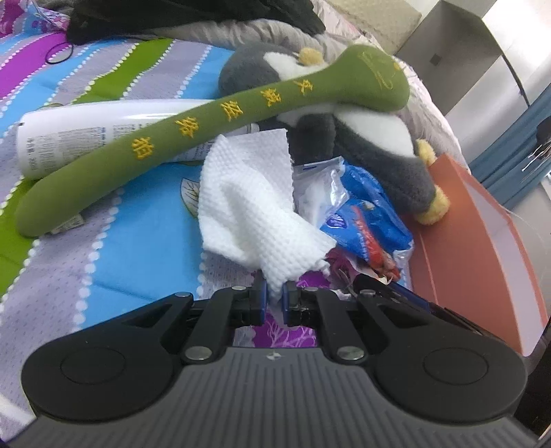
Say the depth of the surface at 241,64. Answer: approximately 0.247 m
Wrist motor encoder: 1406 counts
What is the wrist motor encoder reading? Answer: 1406 counts
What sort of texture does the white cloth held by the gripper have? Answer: A bumpy, waffle-like texture
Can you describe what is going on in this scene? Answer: A black gripper is holding a white textured cloth above a colourful surface cluttered with soft and packaged items. Around it are a long green padded object with yellow markings, a white cylinder, a grey and white plush toy and a shiny blue packet. An orange-pink box stands on the right.
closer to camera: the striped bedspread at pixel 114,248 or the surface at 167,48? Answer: the striped bedspread at pixel 114,248
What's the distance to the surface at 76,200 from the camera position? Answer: approximately 0.140 m
